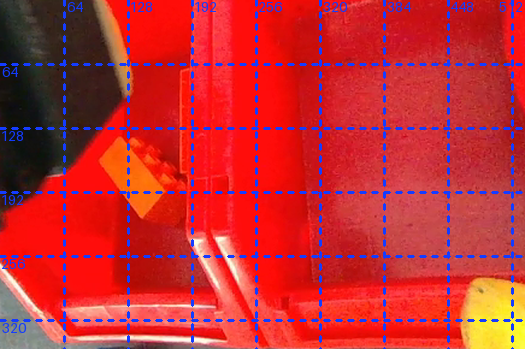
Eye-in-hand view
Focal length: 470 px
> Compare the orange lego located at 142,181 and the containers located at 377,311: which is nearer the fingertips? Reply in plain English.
Go with the containers.
